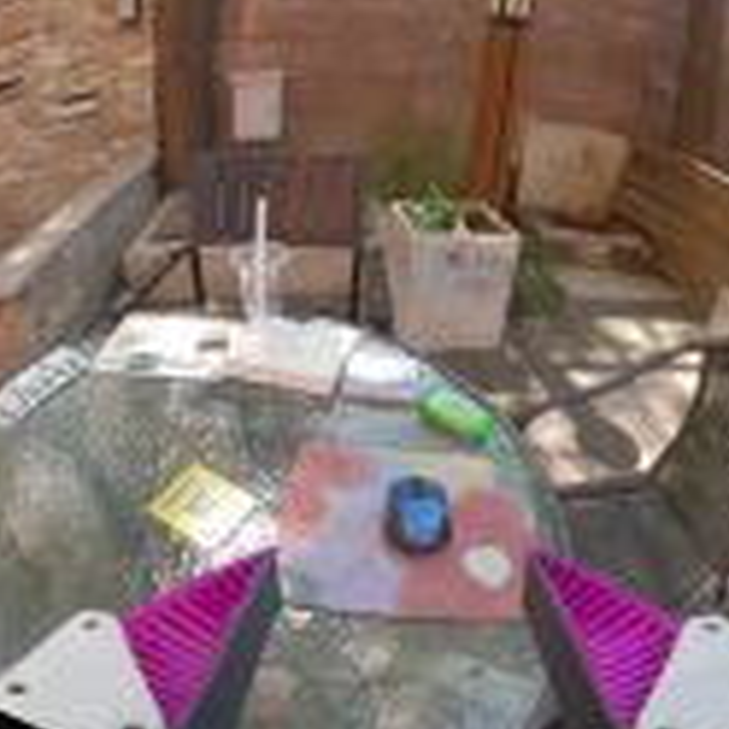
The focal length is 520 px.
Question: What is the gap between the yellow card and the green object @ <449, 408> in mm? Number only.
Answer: 237

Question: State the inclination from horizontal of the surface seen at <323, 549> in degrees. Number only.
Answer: 1

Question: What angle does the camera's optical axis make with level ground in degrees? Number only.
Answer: 35

